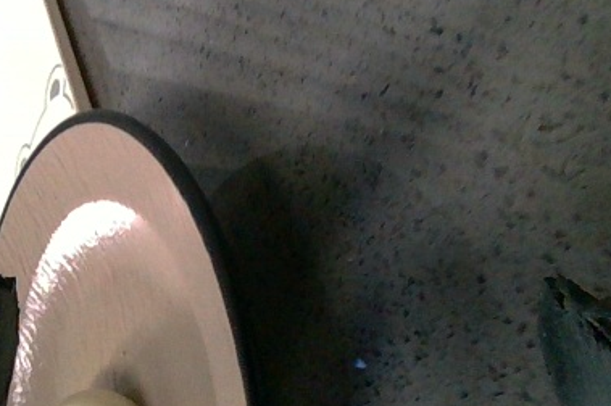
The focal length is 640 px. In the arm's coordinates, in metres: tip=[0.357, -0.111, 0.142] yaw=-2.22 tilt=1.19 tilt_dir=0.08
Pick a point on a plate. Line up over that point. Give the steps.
Plate: pixel (107, 240)
Spot straight below the gripper: (523, 302)
Error right in the picture ≈ -0.144 m
Error up in the picture ≈ 0.023 m
Picture right, in the arm's axes = (cos(yaw), sin(yaw)) = (cos(-2.22), sin(-2.22)) = (-0.605, -0.797)
Picture up, in the arm's axes = (-sin(yaw), cos(yaw)) = (0.797, -0.605)
Move = error right × picture right + error up × picture up = -0.144 × (-0.605, -0.797) + 0.023 × (0.797, -0.605) = (0.105, 0.101) m
Goal = tip + move = (0.357, -0.111) + (0.105, 0.101) = (0.462, -0.010) m
Distance to move = √(0.105² + 0.101²) = 0.146 m
Lined up before moving (within 0.02 m)? 0.146 ≥ 0.02, so no
